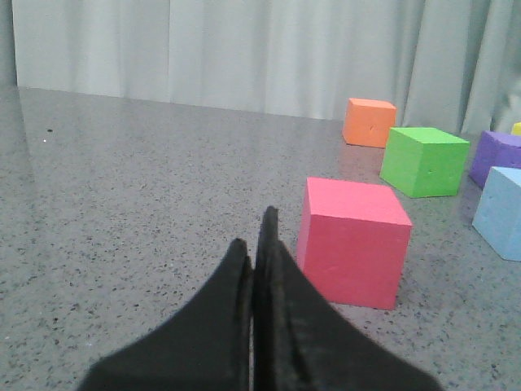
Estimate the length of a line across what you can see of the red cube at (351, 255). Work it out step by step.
True size ≈ 8.5 cm
Endpoints: (345, 304), (362, 182)
Size in the image = √((362 - 345)² + (304 - 182)²) = 123 px
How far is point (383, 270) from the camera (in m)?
0.246
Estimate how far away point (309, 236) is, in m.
0.242
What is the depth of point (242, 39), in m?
0.721
